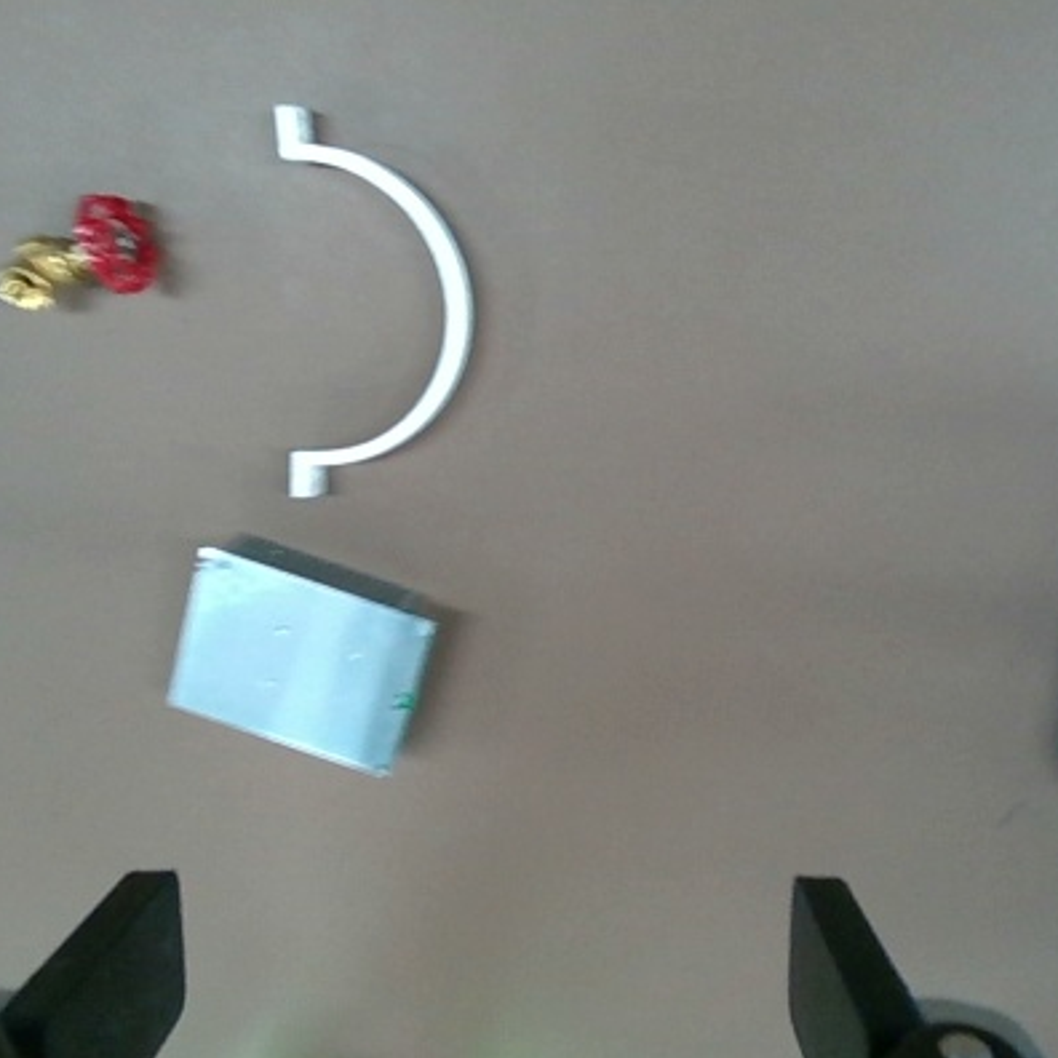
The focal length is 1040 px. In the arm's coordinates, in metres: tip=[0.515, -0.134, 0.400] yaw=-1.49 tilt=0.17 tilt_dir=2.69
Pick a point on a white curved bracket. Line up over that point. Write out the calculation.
White curved bracket: pixel (295, 134)
Going straight down, the gripper lands at: (598, 478)
Error right in the image ~ -0.148 m
Error up in the image ~ 0.177 m
Image right, in the arm's axes = (cos(yaw), sin(yaw)) = (cos(-1.49), sin(-1.49)) = (0.081, -0.997)
Image up, in the arm's axes = (-sin(yaw), cos(yaw)) = (0.997, 0.081)
Move = error right * image right + error up * image up = -0.148 * (0.081, -0.997) + 0.177 * (0.997, 0.081) = (0.164, 0.162) m
Goal = tip + move = (0.515, -0.134) + (0.164, 0.162) = (0.679, 0.028) m
Length of the move = sqrt(0.164**2 + 0.162**2) = 0.231 m
Lined up before moving (within 0.02 m)? 0.231 >= 0.02, so no
